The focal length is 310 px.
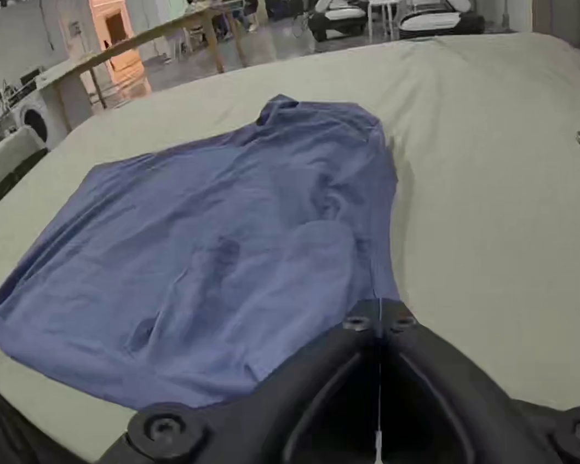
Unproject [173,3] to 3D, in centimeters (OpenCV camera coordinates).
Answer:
(-311.1, -491.3, 569.3)

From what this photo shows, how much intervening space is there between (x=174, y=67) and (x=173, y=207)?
624.5 centimetres

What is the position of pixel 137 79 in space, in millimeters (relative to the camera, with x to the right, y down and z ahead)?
(-3466, -2951, 5738)

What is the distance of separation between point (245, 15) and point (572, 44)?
6.982 m

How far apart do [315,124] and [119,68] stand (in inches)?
321.10

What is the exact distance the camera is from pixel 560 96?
0.357 m

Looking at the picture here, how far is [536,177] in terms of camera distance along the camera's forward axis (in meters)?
0.263

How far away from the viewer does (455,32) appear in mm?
1725

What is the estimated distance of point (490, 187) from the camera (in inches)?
10.97

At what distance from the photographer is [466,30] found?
5.576 feet

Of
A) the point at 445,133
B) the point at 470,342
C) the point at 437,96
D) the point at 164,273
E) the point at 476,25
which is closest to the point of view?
the point at 470,342

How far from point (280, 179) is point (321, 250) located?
0.438 feet

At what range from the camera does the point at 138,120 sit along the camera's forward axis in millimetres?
916

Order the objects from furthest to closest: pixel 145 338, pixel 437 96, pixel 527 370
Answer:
pixel 437 96 > pixel 145 338 > pixel 527 370

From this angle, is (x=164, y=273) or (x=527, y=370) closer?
(x=527, y=370)

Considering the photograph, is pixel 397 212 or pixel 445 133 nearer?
pixel 397 212

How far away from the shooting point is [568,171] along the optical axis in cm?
24.8

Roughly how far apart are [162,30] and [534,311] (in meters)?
2.195

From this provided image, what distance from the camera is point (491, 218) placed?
252mm

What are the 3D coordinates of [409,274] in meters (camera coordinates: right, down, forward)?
(0.097, 0.038, 0.245)

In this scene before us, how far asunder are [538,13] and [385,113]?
2.772 feet

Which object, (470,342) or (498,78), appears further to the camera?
(498,78)

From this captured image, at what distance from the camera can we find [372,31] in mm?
3100
